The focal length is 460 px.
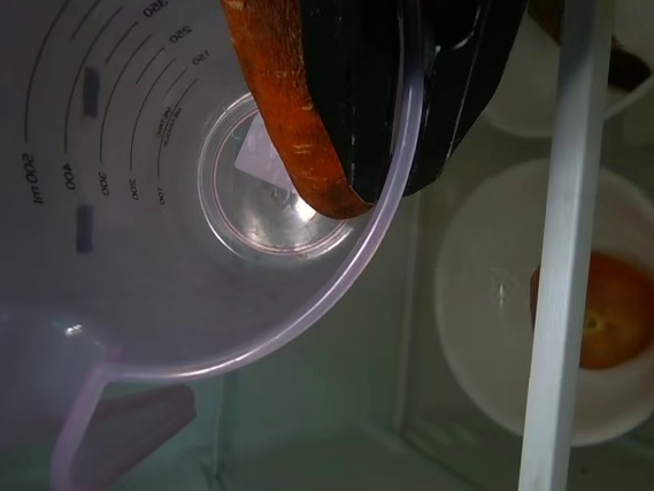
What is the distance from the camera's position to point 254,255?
0.16m

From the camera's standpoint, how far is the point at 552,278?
0.12 meters

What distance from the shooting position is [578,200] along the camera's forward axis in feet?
0.38

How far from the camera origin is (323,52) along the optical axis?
0.06 meters

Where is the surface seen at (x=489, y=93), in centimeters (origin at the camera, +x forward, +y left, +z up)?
(6.9, -2.5, 2.3)

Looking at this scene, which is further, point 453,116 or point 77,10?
point 77,10

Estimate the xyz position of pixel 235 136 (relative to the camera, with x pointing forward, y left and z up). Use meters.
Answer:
(0.164, 0.033, 0.039)

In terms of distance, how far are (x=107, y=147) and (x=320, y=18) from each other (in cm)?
10.3

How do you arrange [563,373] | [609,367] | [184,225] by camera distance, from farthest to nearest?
[609,367], [184,225], [563,373]

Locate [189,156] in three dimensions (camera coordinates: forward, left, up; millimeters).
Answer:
(162, 48, 31)

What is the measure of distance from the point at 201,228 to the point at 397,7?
0.396ft

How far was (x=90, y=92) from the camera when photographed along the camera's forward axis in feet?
0.43

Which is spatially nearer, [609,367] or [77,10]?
[77,10]

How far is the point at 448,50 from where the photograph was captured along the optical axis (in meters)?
0.06

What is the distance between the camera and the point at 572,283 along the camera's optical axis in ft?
0.38

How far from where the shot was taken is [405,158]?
0.240 feet

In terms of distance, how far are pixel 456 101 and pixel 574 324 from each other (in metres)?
0.08

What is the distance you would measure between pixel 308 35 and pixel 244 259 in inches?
4.35

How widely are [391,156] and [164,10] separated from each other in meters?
0.09

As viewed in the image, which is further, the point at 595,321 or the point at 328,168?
the point at 595,321

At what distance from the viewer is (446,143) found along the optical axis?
0.07 m

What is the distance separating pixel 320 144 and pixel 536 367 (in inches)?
3.37

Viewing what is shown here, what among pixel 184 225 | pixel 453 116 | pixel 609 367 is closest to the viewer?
pixel 453 116
